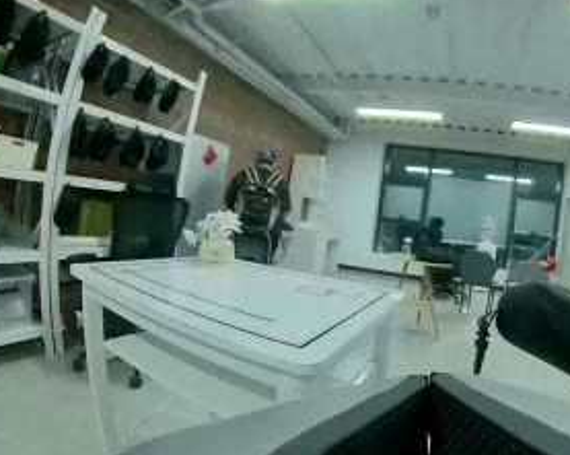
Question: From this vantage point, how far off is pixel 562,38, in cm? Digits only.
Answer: 169.9

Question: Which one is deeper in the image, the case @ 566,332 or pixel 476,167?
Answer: pixel 476,167

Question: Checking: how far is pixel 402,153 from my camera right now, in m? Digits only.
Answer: 4.622

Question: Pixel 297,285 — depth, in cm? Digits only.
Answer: 97.3

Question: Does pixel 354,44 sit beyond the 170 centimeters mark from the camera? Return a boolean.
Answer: True

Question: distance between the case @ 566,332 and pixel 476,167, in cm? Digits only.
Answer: 483.4

